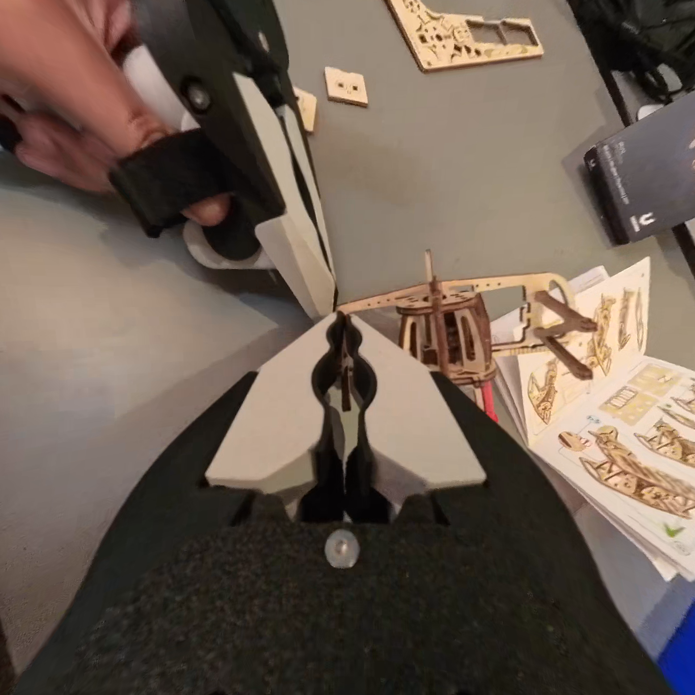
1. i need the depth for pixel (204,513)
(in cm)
6 cm.
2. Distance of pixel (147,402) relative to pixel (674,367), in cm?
39 cm.
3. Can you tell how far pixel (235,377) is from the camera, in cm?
16 cm.
